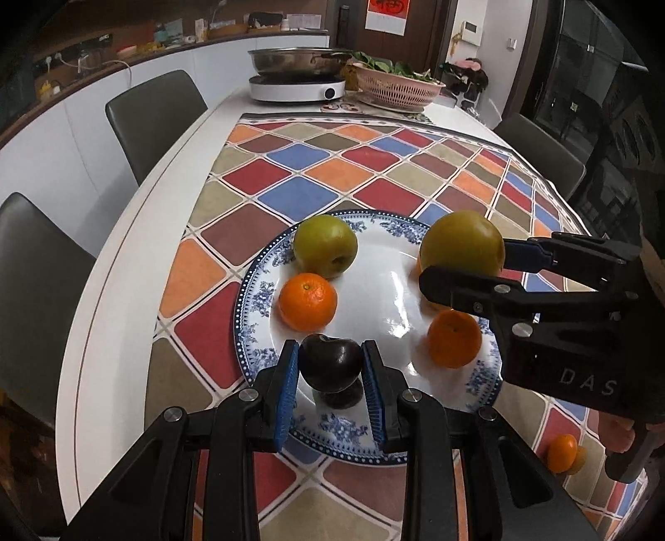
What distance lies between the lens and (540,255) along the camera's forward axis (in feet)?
0.344

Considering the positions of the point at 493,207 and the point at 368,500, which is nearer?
the point at 368,500

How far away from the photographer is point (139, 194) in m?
0.270

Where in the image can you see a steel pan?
(297, 63)

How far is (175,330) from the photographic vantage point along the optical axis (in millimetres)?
169

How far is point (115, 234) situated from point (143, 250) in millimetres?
70

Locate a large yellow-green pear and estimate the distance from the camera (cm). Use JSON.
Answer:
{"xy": [461, 246], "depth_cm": 11.0}

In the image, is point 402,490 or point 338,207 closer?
point 402,490

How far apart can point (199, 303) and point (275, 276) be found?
6.6cm

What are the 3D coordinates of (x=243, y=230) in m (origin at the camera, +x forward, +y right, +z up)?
(0.235, -0.083, 0.051)

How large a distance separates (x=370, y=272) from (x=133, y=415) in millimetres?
221

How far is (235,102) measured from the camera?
513 millimetres

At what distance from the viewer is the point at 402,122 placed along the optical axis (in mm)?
476

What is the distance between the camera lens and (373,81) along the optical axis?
452 millimetres

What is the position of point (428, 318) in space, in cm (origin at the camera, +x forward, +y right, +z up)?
(19.0, 7.8, -2.8)

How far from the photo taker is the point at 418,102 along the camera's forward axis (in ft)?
1.548

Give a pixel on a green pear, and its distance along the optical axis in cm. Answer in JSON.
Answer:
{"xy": [325, 246], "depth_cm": 17.4}

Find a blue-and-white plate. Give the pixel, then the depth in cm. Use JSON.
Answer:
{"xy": [258, 291], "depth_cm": 18.3}

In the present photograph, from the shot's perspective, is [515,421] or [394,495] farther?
[515,421]

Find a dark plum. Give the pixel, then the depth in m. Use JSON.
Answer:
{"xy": [331, 363], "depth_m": 0.103}

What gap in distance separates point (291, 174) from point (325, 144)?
0.106 meters

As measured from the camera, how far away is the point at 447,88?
4.729 ft
